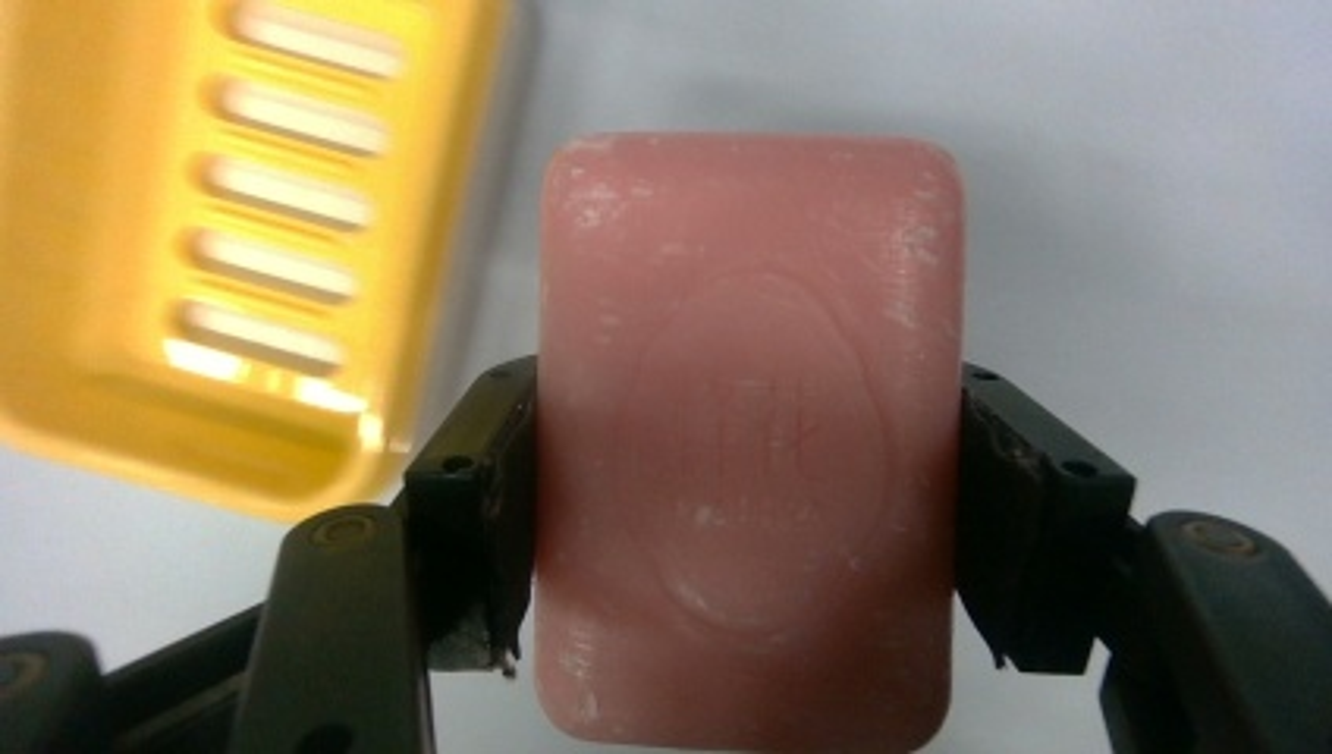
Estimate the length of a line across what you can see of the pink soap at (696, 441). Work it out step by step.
Actual span: about 4.7 cm
Endpoints: (540, 439), (957, 447)
Apparent span = sqrt((957 - 540)^2 + (447 - 439)^2) = 417 px
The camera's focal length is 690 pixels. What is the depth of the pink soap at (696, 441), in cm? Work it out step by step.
Distance = focal length * actual span / apparent span = 690 * 4.7 / 417 = 7.8 cm
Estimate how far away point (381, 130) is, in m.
0.149
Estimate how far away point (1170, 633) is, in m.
0.057
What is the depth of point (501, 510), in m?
0.070
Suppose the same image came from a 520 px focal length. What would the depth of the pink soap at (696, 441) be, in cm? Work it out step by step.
Distance = focal length * actual span / apparent span = 520 * 4.7 / 417 = 5.9 cm
